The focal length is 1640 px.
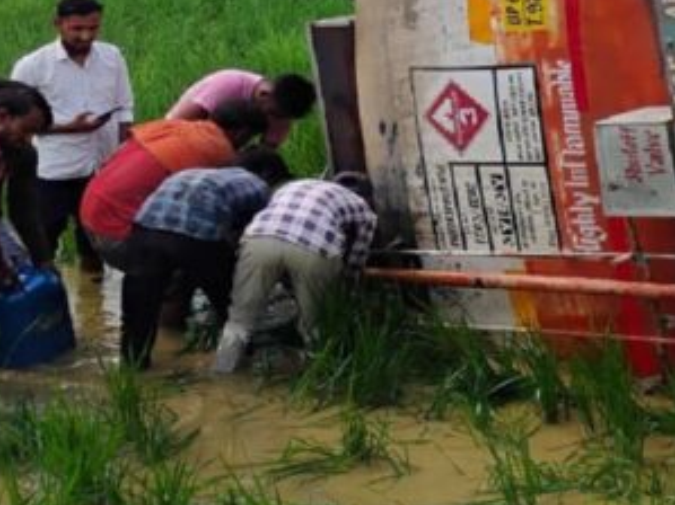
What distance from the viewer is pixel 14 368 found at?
6.03 m

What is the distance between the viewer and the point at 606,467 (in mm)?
4562

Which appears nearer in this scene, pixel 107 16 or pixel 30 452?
pixel 30 452

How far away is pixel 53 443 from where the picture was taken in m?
4.64

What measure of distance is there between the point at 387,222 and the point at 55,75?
1795 mm

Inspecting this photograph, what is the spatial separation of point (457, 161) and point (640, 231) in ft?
2.42

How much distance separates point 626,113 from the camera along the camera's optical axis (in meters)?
4.96

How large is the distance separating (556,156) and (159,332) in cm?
193

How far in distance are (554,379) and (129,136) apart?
84.7 inches

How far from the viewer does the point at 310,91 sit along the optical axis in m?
6.35

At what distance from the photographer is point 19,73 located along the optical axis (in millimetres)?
6957

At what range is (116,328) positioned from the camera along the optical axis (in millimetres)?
6584

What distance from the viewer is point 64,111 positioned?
6.96 m

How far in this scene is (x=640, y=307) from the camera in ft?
17.0

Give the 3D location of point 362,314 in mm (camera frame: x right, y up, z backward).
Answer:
(87, -212, -5676)

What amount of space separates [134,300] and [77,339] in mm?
686

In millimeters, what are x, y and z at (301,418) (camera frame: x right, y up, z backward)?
(-113, -536, -5398)

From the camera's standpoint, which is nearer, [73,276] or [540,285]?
[540,285]

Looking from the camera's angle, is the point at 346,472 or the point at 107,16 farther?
the point at 107,16

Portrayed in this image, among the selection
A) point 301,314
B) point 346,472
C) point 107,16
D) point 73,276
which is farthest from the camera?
point 107,16

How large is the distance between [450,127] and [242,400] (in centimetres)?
116

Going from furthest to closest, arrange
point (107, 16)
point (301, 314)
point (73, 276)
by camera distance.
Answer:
point (107, 16), point (73, 276), point (301, 314)

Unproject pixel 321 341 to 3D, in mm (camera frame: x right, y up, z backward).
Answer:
(-51, -303, -5673)
